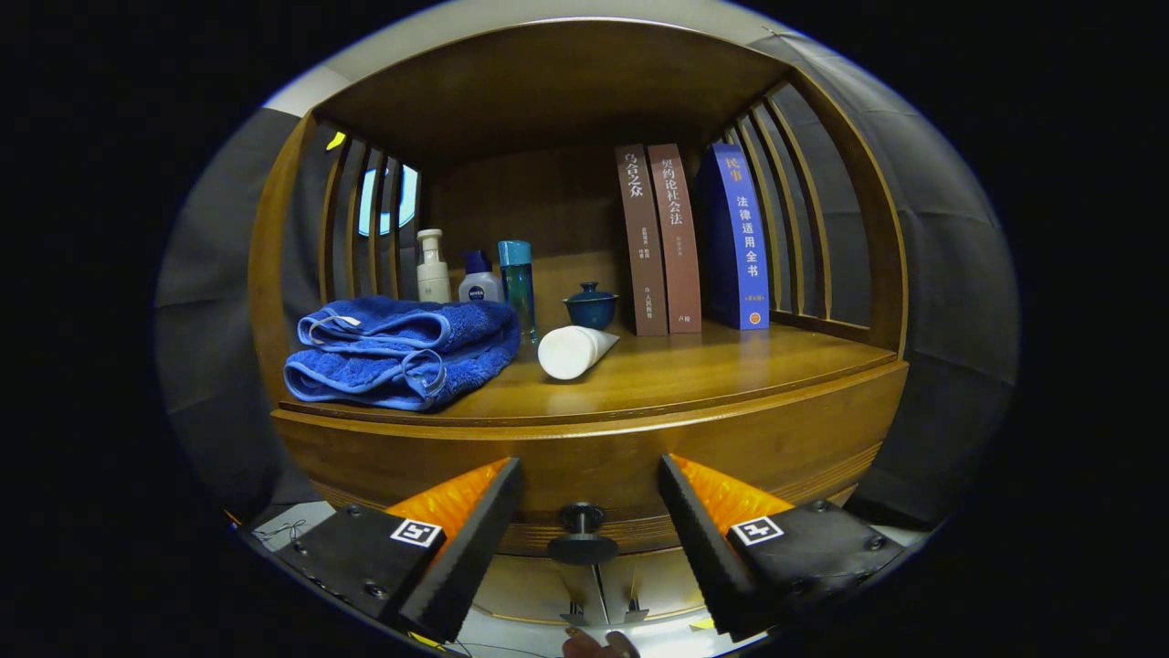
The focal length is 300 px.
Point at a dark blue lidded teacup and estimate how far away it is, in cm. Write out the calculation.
Location: (591, 306)
Edge pixels: (565, 299), (615, 309)
Span in the image = √((615 − 565)² + (309 − 299)²) = 51 px
Physical span ≈ 6.5 cm
Distance = focal length × physical span ÷ span in the image = 300 × 6.5 ÷ 51 = 38.2 cm
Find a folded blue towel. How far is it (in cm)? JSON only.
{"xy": [399, 352], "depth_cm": 16.2}
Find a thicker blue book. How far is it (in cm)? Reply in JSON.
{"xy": [738, 239], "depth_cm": 28.9}
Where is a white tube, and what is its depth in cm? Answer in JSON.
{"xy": [573, 351], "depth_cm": 19.0}
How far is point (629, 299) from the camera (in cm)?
48.3
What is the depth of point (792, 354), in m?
0.203
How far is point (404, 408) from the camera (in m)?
0.152
